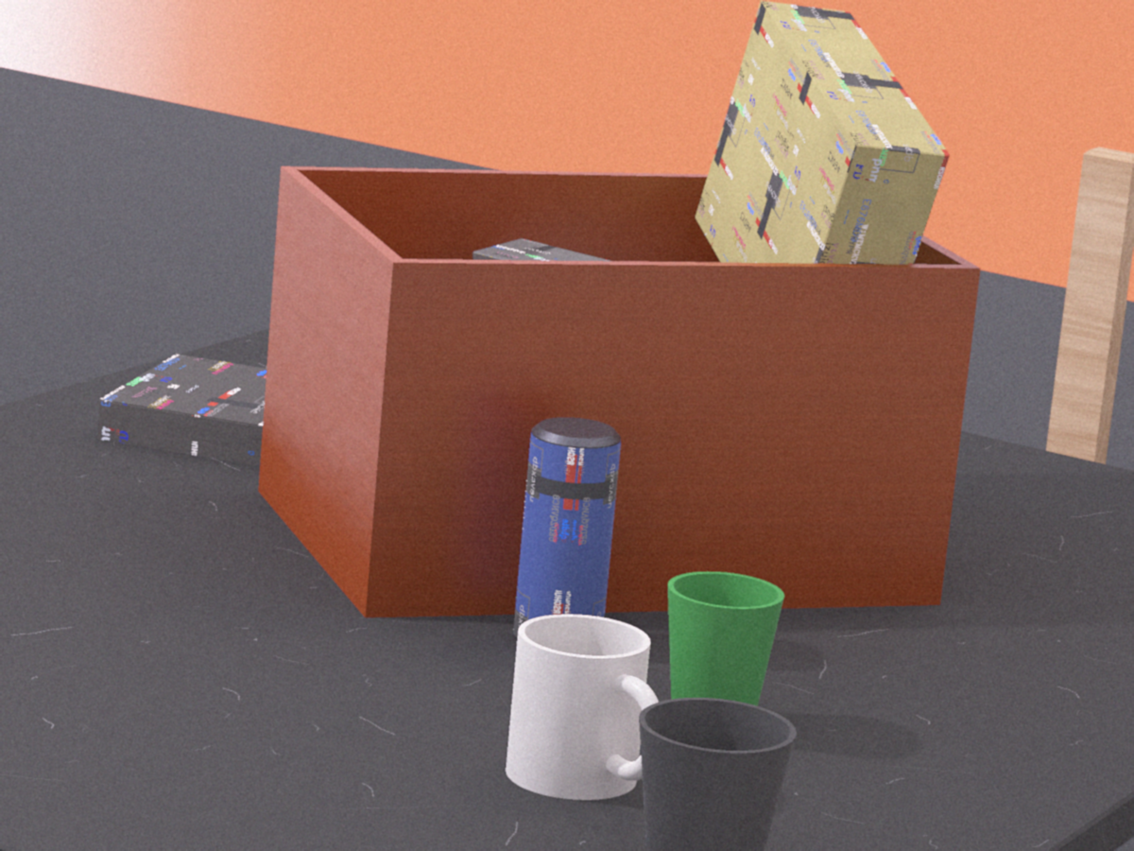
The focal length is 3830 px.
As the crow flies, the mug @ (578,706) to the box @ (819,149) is 1.6 feet.
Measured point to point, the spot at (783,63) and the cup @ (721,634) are 1.5 feet apart.
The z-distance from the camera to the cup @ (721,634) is 7.0 feet.
